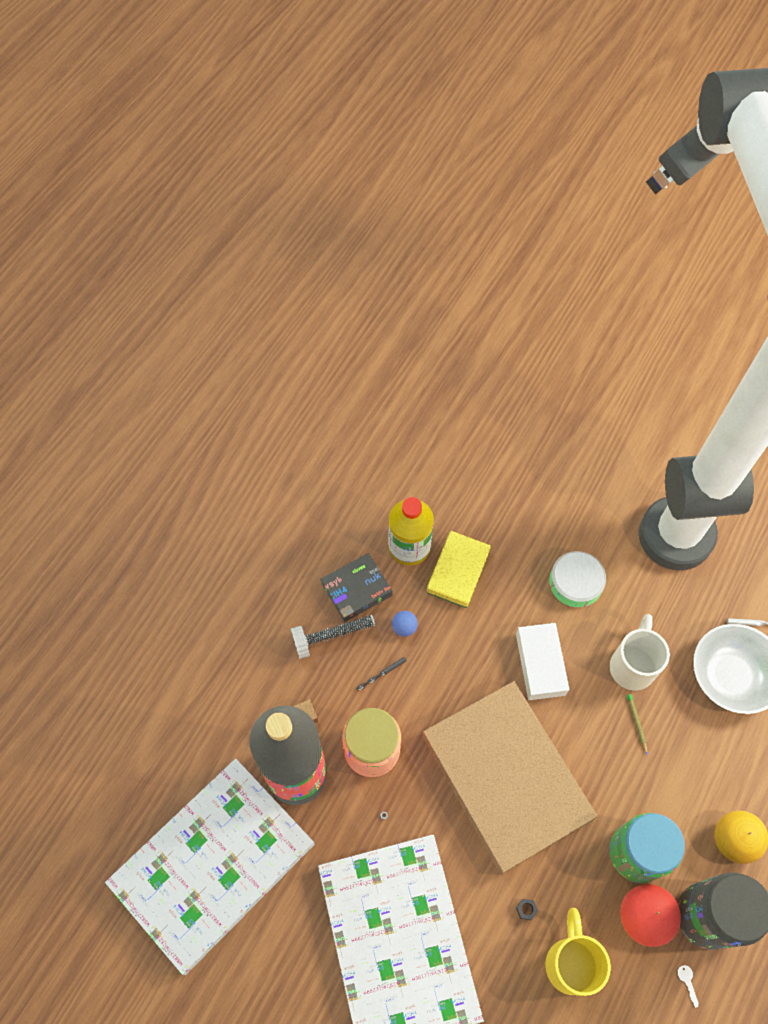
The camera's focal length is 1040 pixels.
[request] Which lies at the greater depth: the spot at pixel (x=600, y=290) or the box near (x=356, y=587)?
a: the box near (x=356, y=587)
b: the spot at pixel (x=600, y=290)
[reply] b
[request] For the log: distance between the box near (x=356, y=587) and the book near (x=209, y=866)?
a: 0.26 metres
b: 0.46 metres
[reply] b
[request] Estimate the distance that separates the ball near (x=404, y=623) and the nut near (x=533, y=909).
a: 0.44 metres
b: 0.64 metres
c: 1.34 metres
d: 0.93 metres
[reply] a
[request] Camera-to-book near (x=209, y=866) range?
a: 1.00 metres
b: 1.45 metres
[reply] b
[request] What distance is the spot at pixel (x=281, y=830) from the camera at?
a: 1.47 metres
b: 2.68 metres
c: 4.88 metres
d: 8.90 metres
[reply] a
